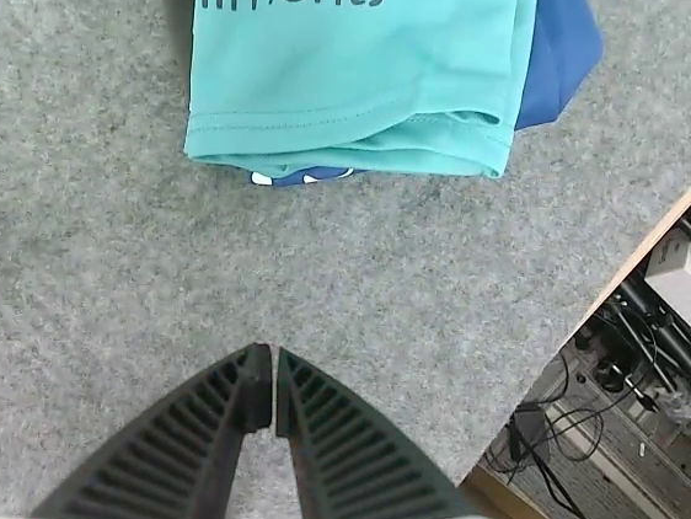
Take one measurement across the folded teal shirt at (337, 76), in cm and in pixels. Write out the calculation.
True size ≈ 13.3 cm
Endpoints: (192, 76), (524, 76)
Size in pixels = 524 - 192 = 332 px
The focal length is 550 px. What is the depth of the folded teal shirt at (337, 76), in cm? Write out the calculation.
Distance = focal length * true size / size in pixels = 550 * 13.3 / 332 = 22.0 cm
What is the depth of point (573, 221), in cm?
29.4
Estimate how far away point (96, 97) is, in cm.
26.8
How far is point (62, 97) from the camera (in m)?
0.27
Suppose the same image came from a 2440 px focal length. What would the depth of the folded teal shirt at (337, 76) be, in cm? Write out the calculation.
Distance = focal length * true size / size in pixels = 2440 * 13.3 / 332 = 97.7 cm
